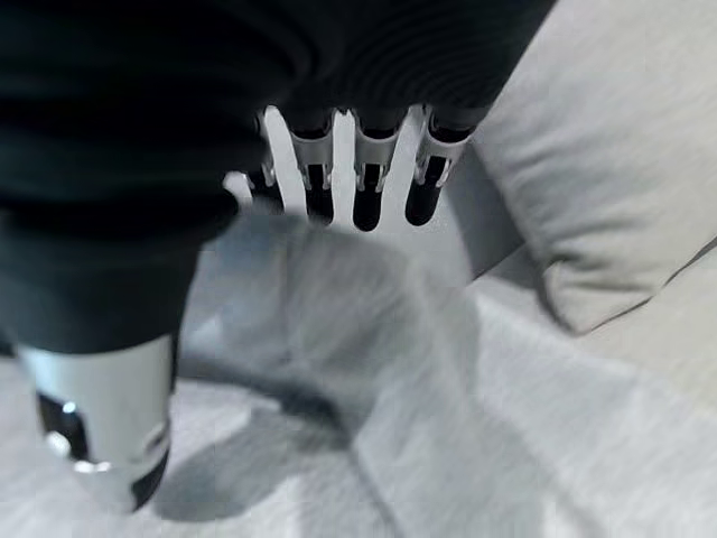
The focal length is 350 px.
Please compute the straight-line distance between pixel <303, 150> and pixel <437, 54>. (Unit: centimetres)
7.6
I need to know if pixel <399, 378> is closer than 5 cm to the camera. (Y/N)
N
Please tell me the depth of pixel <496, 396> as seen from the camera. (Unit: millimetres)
143
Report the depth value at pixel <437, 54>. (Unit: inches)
2.6
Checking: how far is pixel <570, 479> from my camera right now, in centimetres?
12.6
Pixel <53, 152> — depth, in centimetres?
4.0
